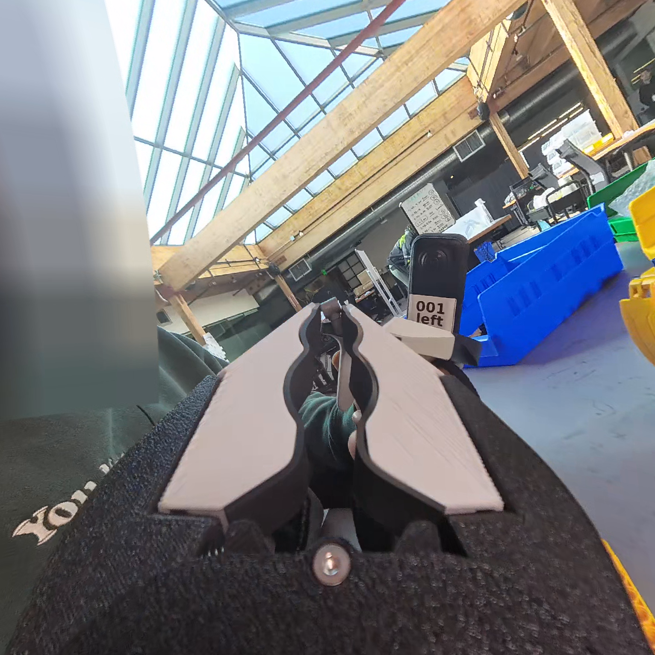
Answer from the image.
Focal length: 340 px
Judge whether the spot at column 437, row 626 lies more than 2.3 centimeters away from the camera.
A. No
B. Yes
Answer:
B
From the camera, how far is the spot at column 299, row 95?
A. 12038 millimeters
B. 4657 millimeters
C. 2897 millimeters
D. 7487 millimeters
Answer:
B
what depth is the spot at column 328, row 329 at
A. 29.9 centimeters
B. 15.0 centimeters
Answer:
B
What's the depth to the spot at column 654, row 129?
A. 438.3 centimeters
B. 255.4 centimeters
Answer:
B
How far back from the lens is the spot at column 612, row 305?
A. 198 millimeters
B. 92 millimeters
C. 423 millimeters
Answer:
C
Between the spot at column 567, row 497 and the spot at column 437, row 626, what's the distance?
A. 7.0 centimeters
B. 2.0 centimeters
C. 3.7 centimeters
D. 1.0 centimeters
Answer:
C
